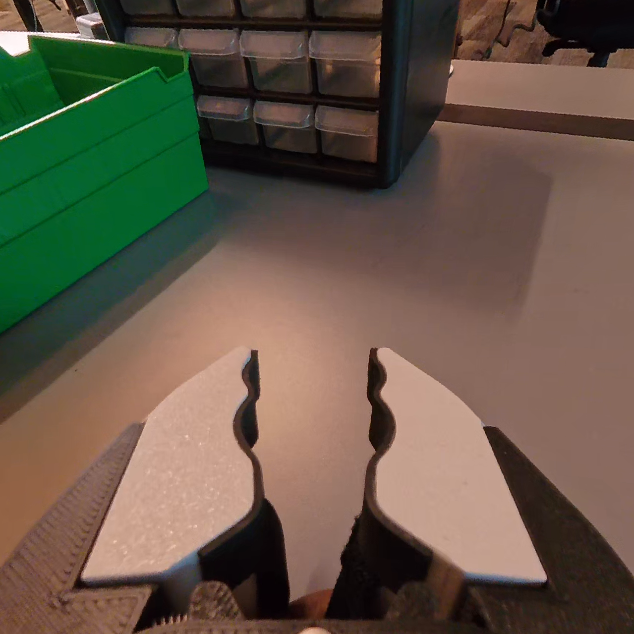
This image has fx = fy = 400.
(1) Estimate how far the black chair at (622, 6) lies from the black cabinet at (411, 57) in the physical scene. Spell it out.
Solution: one thousand eight hundred sixty-five millimetres
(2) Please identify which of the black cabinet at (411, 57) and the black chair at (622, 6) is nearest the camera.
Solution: the black cabinet
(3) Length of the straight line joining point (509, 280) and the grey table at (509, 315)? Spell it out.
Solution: thirty-three millimetres
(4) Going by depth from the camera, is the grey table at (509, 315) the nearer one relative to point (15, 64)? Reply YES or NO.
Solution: YES
